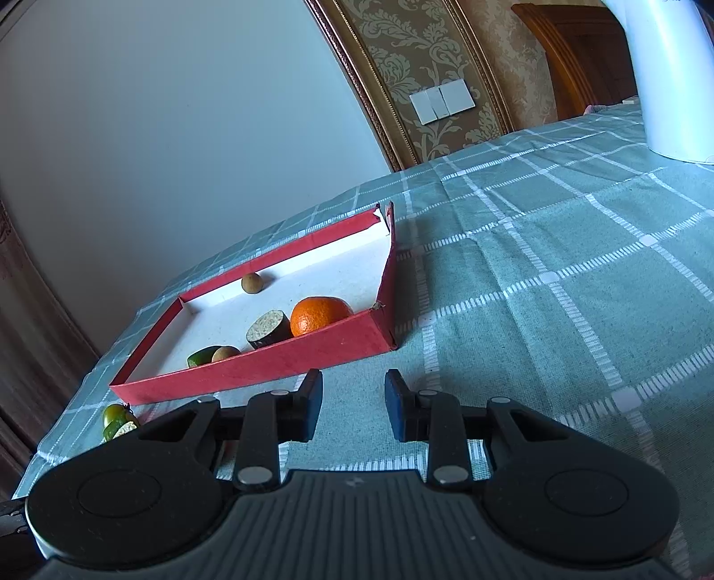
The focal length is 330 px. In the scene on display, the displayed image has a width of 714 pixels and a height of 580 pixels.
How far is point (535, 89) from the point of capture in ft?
2.636

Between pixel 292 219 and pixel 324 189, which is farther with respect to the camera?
pixel 324 189

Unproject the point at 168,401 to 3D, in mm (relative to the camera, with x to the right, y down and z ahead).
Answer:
(-177, 99, 275)

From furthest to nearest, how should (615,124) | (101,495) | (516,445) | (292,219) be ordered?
(292,219), (615,124), (516,445), (101,495)

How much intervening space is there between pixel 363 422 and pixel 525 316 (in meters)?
0.110

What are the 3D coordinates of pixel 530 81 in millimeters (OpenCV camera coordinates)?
(568, -692, 792)

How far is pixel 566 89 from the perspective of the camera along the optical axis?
2.336 ft

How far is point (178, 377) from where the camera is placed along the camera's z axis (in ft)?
0.799

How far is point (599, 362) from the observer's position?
4.98 inches

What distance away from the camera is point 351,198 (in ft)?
1.962

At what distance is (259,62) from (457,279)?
2.762ft

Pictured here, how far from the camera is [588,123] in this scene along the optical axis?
440mm

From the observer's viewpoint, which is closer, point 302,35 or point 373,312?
point 373,312

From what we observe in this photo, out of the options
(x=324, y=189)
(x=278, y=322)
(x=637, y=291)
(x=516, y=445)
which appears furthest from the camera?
(x=324, y=189)

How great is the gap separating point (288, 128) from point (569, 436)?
3.005ft

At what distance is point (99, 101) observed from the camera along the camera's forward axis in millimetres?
668

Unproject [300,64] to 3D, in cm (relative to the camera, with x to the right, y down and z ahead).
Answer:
(-14.2, -61.9, 72.3)

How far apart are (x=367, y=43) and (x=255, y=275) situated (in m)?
0.699

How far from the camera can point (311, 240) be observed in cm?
37.5

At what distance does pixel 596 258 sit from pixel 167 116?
3.329 ft

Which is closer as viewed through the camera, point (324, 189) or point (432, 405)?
point (432, 405)

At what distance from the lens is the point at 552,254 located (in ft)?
0.691

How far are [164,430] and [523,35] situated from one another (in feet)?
4.093
